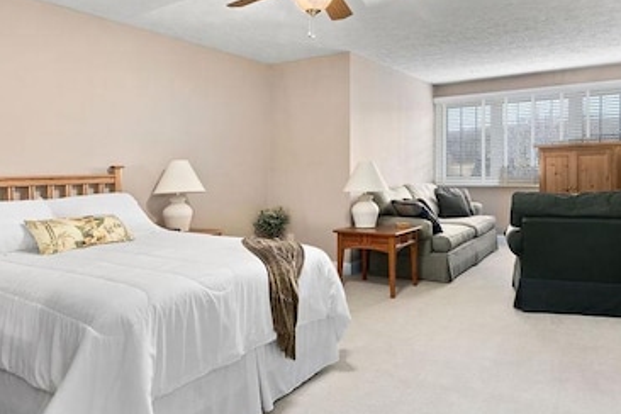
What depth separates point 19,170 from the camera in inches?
145

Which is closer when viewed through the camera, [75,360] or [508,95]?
[75,360]

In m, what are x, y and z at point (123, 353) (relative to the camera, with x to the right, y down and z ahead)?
(-0.66, 0.51, 1.83)

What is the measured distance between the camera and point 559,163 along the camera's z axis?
239 inches

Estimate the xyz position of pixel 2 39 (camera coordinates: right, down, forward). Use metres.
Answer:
(-2.15, -1.17, 3.56)

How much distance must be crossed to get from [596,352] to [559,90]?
16.0 ft

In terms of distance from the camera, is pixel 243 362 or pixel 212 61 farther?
pixel 212 61

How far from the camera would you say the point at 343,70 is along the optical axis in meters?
5.55

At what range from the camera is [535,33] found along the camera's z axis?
490 centimetres

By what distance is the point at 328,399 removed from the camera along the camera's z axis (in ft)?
8.68

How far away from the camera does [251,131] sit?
581 cm

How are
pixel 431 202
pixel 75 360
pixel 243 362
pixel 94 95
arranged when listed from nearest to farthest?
pixel 75 360, pixel 243 362, pixel 94 95, pixel 431 202

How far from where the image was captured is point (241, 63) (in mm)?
5617

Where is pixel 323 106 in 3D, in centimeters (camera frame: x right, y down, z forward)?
(14, -112, 567)

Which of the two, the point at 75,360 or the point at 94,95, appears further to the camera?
the point at 94,95

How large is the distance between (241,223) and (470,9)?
10.3 feet

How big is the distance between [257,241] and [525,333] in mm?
2023

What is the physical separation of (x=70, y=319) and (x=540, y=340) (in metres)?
2.91

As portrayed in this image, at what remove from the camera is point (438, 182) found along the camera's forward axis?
8.14m

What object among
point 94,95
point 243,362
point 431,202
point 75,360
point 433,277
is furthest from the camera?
point 431,202

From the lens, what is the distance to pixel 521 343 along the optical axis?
341 centimetres

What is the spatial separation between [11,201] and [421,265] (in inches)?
146

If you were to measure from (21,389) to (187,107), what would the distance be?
3.36 meters
